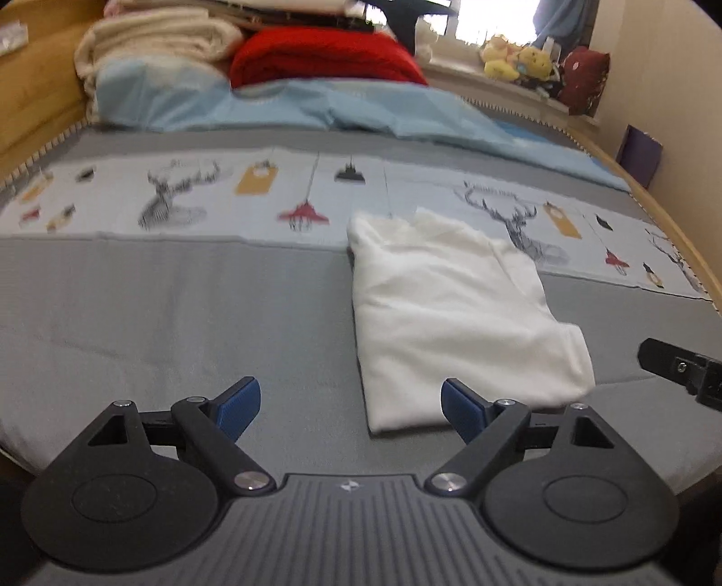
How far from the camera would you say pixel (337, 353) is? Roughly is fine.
0.34 m
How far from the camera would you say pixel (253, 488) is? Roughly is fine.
0.06 m
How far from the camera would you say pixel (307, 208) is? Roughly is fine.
0.50 m
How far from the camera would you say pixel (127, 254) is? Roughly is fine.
0.40 m
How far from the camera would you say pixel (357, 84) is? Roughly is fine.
0.70 m
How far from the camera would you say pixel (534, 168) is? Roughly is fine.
0.75 m
